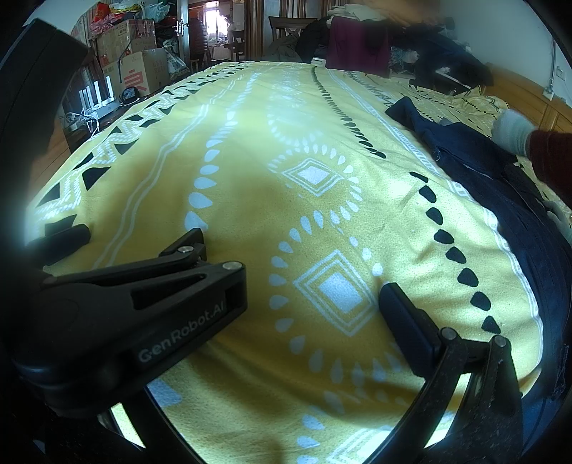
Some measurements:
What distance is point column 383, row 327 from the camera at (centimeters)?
The camera is 9.3 cm from point column 383, row 327.
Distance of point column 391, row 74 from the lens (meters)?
Maybe 1.187 m.
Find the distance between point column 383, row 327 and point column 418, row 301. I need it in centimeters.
Roughly 2.8 cm in a straight line.
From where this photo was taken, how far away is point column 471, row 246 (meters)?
0.121 m, roughly.
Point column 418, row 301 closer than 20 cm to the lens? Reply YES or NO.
YES
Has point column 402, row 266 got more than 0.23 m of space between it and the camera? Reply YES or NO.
NO
